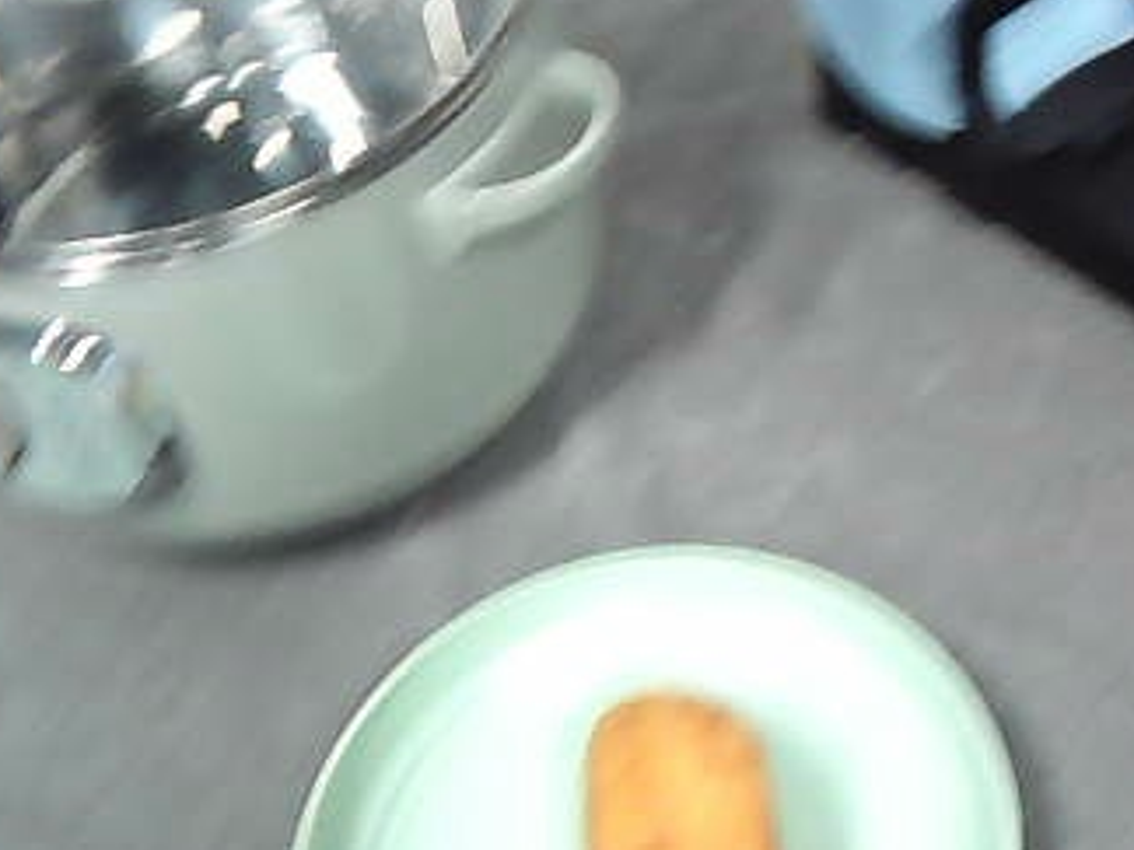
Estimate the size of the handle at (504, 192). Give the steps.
True size ≈ 7.7 cm
Edge pixels: (444, 258), (612, 75)
Apparent size = √((612 − 444)² + (258 − 75)²) = 248 px
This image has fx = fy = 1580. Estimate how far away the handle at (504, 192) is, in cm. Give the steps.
Distance = focal length × true size / apparent size = 1580 × 7.7 / 248 = 49.1 cm
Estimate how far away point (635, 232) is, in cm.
61.4
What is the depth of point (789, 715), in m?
0.468
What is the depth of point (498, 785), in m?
0.469
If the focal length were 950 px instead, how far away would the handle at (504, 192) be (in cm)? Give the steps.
Distance = focal length × true size / apparent size = 950 × 7.7 / 248 = 29.5 cm
